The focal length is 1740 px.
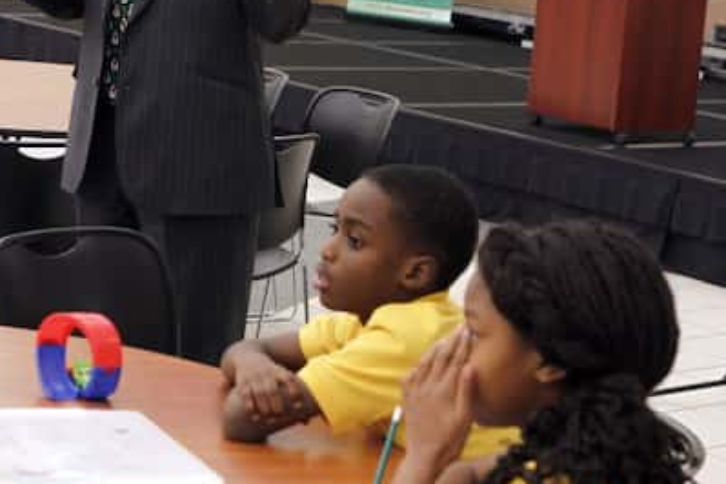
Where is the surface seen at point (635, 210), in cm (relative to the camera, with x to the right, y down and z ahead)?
(115, -13, 740)

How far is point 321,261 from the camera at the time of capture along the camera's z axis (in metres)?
2.45

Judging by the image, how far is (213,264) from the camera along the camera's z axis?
364 cm

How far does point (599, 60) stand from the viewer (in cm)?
802

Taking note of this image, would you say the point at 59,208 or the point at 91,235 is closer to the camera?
the point at 91,235

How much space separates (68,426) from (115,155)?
1.67 m

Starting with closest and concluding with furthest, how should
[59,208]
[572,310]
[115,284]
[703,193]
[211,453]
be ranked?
[572,310], [211,453], [115,284], [59,208], [703,193]

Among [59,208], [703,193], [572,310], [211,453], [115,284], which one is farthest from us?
[703,193]

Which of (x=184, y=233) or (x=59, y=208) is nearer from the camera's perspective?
(x=184, y=233)

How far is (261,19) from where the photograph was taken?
11.5 ft

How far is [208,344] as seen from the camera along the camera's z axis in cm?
372

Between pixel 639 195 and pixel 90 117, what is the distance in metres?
4.11

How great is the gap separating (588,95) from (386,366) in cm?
595

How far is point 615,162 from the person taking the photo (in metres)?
7.50

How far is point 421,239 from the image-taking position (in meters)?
2.38

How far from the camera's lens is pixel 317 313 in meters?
6.06

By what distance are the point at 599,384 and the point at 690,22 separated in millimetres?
6554

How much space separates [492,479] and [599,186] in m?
5.84

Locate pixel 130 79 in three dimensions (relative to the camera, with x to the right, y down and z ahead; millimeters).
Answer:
(-483, -338, 3594)

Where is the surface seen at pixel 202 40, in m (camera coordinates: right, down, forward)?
(-0.33, -0.41, 3.55)

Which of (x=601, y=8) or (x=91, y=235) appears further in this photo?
(x=601, y=8)

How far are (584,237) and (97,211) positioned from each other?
204 centimetres

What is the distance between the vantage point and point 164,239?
3607 millimetres
